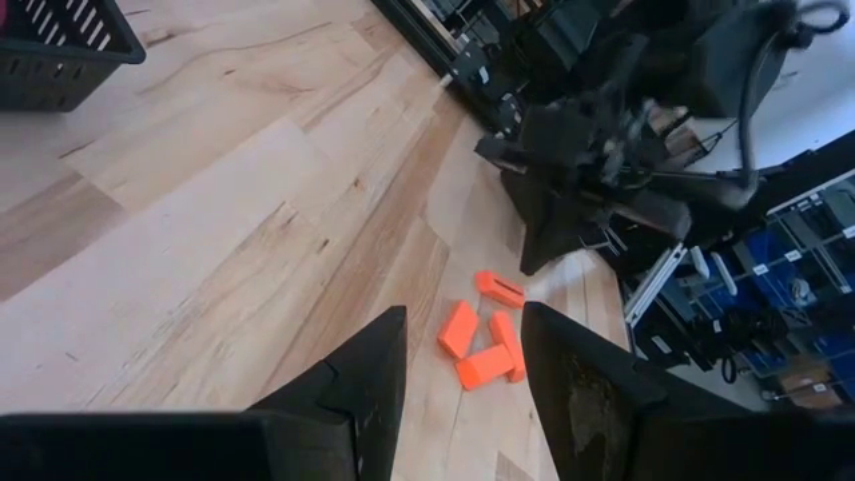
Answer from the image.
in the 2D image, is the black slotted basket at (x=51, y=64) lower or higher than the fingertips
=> higher
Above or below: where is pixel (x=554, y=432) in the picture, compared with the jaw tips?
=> below
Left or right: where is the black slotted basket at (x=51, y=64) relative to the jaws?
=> left
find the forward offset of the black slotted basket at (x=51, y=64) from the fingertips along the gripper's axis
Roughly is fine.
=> 3 in
